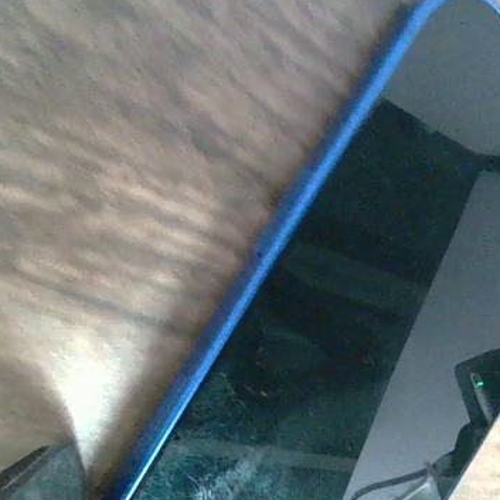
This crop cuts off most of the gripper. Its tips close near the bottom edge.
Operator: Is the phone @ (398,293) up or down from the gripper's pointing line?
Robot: up
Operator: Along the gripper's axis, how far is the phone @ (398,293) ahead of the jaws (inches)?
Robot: 1.0 in
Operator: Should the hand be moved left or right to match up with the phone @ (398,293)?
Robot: right
